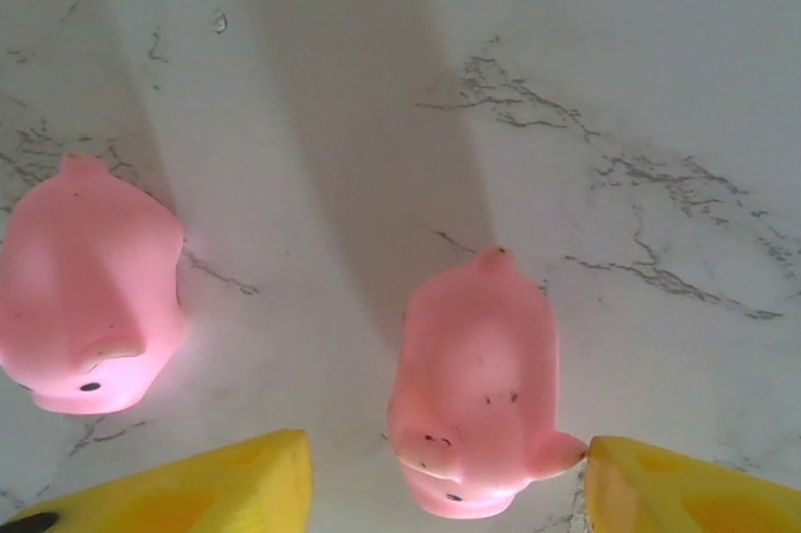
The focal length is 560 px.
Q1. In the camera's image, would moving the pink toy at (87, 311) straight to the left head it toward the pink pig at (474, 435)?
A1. no

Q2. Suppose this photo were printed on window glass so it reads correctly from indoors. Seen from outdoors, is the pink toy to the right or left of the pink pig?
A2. right

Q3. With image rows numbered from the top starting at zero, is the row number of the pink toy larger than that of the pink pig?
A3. no

